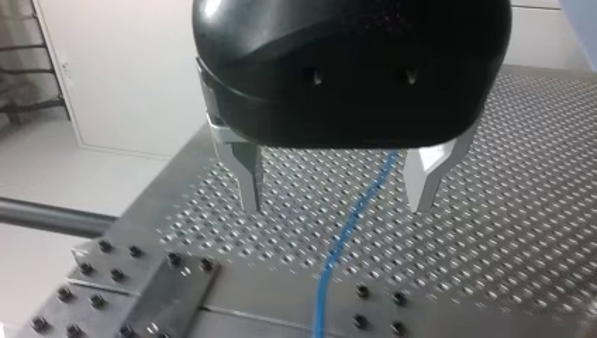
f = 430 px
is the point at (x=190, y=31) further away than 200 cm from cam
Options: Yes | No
No

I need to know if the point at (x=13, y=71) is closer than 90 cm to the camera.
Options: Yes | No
No

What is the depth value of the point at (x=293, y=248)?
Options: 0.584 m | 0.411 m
0.411 m

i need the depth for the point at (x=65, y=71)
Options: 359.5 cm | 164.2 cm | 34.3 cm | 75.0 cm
164.2 cm

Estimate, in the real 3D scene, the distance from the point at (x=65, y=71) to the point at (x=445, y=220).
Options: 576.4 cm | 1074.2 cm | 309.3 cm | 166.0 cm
166.0 cm

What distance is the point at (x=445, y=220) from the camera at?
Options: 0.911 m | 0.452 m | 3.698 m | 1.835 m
0.452 m

